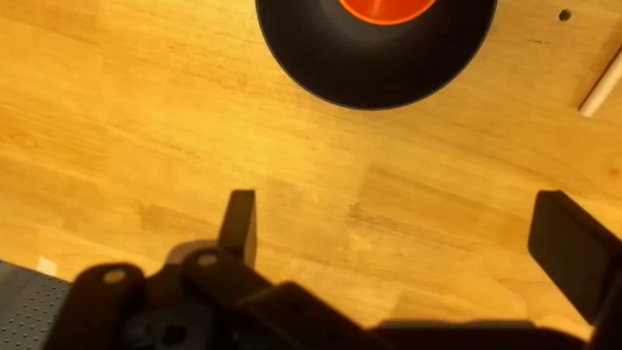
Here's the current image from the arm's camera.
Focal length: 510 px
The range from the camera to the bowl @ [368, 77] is 42 centimeters.
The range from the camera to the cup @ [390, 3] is 38 centimeters.
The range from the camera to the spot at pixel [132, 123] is 52 centimeters.
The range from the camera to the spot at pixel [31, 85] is 51 centimeters.
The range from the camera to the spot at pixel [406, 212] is 52 centimeters.
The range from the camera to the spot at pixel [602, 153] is 46 centimeters.
